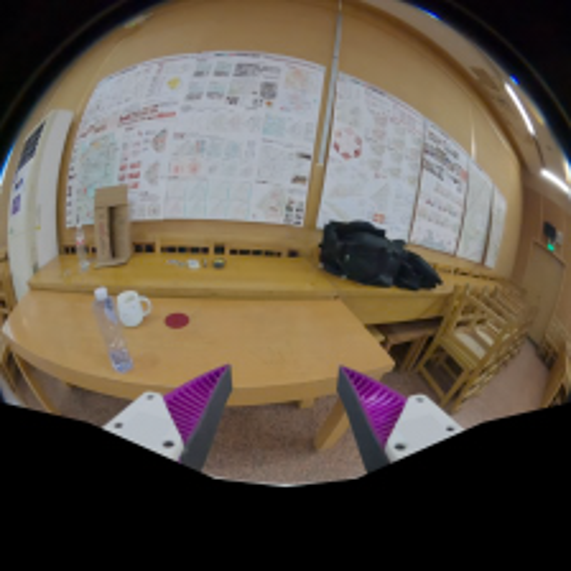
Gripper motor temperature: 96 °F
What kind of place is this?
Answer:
It's an indoor room with wooden furniture and large printed posters on the wall.
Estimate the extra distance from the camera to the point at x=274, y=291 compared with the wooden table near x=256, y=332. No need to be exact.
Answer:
Roughly 0.21 m farther from the camera.
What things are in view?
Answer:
Bottles, white mug, dark red disc, cardboard box, black bag or cloth, tables, chairs, posters, gripper fingers.
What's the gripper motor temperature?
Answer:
96 °F
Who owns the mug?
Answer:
Can't tell from the photo.
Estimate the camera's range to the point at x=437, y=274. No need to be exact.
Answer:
Somewhere near 1.19 m.
